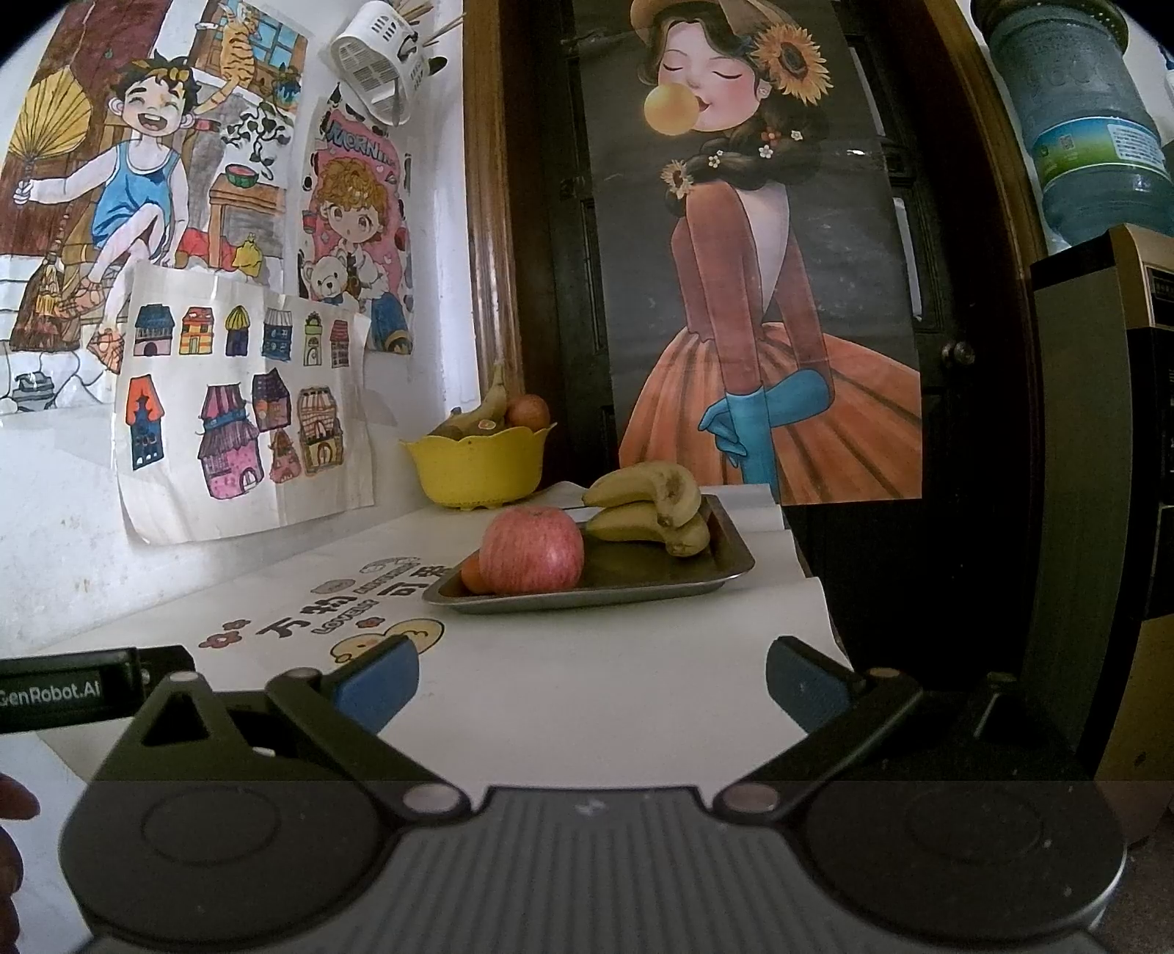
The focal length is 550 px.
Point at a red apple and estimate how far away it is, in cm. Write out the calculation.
Position in the image: (533, 549)
Endpoints: (479, 550), (583, 550)
Apparent size = 583 - 479 = 104 px
Actual size ~ 6.4 cm
Distance from the camera = focal length * actual size / apparent size = 550 * 6.4 / 104 = 33.8 cm
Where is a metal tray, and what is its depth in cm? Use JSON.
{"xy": [727, 569], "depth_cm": 31.3}
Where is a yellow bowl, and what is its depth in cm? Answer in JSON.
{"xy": [478, 466], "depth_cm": 68.6}
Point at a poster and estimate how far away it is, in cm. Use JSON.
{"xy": [764, 293], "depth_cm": 92.5}
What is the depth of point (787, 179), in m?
0.86
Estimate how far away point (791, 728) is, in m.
0.18
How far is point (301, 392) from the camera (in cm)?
55.4
